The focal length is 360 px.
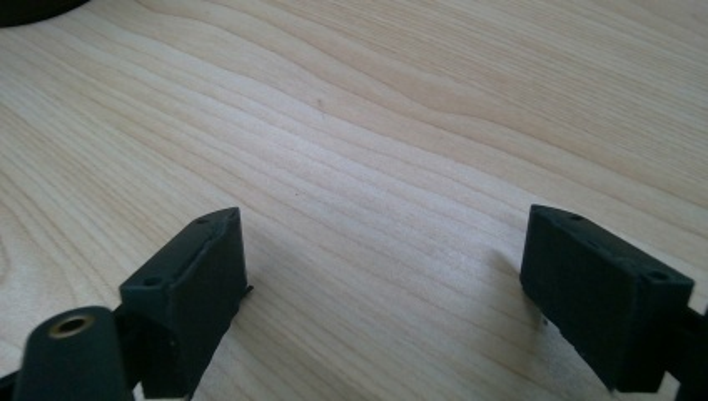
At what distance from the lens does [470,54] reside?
149 millimetres

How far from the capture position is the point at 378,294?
10.3cm

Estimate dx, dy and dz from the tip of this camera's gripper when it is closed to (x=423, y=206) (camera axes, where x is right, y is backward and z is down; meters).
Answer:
(0.013, -0.004, -0.005)

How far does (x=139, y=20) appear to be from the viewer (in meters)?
0.159

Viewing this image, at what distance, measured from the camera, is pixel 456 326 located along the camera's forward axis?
0.099 m

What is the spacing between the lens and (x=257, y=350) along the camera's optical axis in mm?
96

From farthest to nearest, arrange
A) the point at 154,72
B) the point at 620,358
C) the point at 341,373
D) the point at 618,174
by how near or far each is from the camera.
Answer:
1. the point at 154,72
2. the point at 618,174
3. the point at 341,373
4. the point at 620,358

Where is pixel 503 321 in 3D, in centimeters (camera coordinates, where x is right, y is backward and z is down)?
(4.2, -10.0, 3.4)

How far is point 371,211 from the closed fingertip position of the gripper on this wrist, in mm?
5

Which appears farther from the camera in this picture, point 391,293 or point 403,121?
point 403,121

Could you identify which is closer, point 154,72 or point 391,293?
point 391,293

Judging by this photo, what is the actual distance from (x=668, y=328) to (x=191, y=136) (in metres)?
0.137

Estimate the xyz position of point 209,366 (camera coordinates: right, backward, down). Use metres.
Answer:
(-0.038, -0.094, 0.044)

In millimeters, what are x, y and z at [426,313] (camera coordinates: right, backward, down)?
(20, -101, 31)

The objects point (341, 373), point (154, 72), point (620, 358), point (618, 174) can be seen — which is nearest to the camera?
point (620, 358)

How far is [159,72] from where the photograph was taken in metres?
0.143

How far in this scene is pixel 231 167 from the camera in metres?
0.122

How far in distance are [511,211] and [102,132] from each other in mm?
144

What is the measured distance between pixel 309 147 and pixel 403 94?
0.139 feet

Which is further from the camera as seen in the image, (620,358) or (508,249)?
(508,249)

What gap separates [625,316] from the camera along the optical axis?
6.1 cm

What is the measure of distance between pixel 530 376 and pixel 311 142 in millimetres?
96

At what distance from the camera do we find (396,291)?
0.104 metres

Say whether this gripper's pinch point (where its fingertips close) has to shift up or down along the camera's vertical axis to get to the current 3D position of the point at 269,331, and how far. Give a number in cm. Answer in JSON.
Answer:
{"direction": "down", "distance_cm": 2.9}

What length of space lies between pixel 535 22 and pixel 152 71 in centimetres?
16.3

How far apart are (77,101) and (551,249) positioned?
165mm

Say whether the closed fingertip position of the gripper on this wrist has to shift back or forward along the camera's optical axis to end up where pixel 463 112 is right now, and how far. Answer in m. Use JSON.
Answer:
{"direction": "forward", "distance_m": 0.022}
